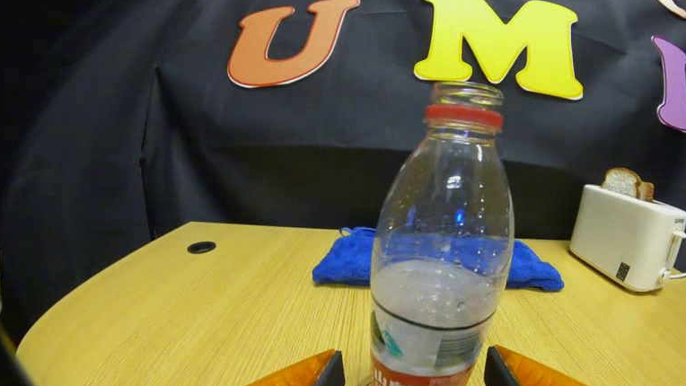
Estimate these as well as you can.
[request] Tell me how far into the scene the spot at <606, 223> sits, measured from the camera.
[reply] Around 28.5 cm.
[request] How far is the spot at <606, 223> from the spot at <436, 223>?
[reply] Around 39.5 cm.
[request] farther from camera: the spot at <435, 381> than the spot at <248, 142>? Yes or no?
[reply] No.
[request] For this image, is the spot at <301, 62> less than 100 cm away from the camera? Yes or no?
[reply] Yes.
